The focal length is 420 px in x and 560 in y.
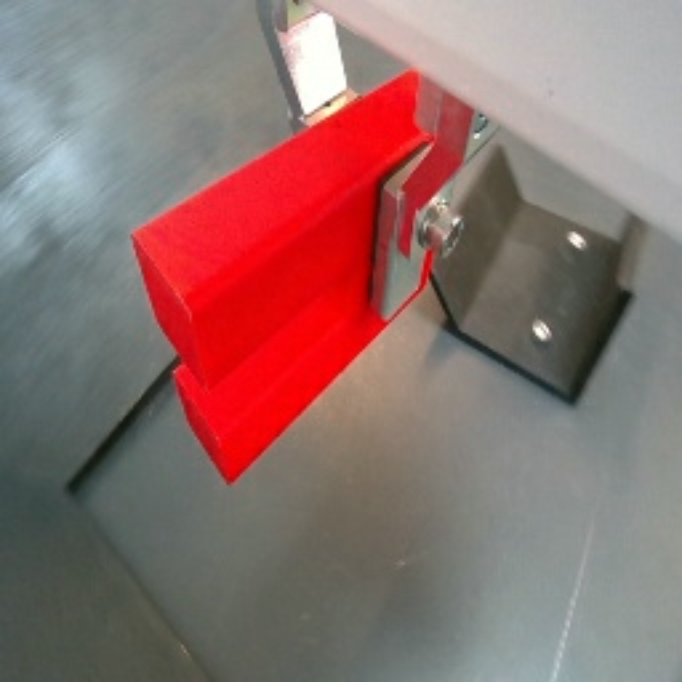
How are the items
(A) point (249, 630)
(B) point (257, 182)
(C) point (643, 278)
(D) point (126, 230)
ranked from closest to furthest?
(B) point (257, 182), (A) point (249, 630), (D) point (126, 230), (C) point (643, 278)

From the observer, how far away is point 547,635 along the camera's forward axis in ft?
0.637

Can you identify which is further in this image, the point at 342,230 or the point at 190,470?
the point at 190,470

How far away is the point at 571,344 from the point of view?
0.859ft

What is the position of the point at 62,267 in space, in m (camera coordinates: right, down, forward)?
(-0.162, -0.034, 0.247)

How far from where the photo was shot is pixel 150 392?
270 millimetres

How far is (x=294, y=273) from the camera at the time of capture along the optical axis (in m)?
0.109

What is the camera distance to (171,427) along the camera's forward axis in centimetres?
26.2

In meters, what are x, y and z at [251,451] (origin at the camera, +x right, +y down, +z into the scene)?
(-0.026, 0.026, 0.134)

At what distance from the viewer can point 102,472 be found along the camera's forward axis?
0.250 m

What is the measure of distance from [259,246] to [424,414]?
0.586 feet

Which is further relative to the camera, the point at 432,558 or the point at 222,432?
the point at 432,558

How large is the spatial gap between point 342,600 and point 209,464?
98 millimetres

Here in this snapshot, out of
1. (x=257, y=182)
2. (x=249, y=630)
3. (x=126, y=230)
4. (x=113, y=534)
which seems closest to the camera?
(x=257, y=182)

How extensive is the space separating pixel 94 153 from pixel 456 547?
0.279m

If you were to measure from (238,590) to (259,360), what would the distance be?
0.418ft

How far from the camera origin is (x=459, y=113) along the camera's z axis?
0.114 m

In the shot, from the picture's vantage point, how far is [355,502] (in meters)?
0.232

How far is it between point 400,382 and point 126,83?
9.30 inches

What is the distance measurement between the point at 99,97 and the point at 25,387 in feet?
0.476

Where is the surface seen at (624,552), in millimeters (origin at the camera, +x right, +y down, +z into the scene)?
(148, 79, 209)

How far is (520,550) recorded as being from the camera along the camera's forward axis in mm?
213

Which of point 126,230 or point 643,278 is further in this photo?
point 643,278
